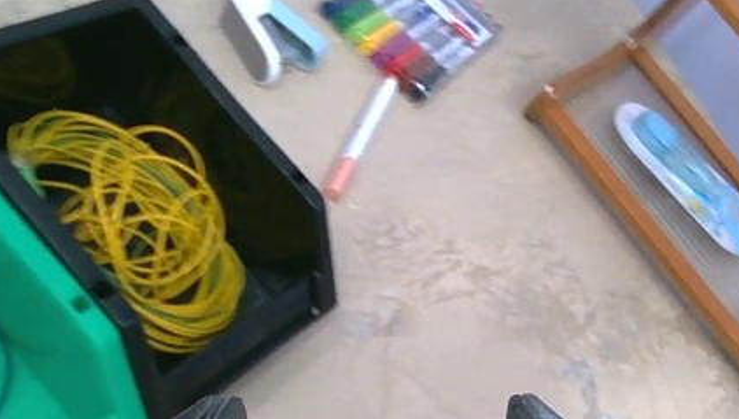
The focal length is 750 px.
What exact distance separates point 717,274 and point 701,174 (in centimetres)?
8.8

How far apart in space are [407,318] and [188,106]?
17.4cm

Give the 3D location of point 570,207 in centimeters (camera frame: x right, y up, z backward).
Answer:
(15.5, 0.1, -57.5)

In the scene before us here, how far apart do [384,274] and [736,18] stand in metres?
0.295

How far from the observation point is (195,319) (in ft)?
1.184

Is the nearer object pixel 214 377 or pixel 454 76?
pixel 214 377

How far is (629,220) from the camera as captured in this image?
1.866 ft

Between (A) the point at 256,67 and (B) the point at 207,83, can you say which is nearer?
(B) the point at 207,83

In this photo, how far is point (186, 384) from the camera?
1.077ft

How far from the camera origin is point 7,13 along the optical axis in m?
0.443

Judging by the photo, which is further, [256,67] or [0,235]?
[256,67]

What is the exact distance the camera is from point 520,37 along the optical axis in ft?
2.188

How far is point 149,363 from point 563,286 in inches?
12.46

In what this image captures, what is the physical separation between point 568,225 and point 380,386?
22.2cm

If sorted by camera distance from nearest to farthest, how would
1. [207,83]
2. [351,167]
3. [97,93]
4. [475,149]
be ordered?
[207,83]
[97,93]
[351,167]
[475,149]

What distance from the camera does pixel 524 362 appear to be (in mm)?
474

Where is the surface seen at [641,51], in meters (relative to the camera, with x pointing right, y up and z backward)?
(0.248, 0.142, -0.685)

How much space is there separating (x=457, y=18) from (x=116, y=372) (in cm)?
42.1

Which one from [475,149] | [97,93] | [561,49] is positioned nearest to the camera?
[97,93]

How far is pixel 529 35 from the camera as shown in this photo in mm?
673

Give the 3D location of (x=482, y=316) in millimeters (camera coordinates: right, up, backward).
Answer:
(73, -69, -477)

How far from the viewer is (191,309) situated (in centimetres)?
36.1

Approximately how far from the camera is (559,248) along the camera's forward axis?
545 mm
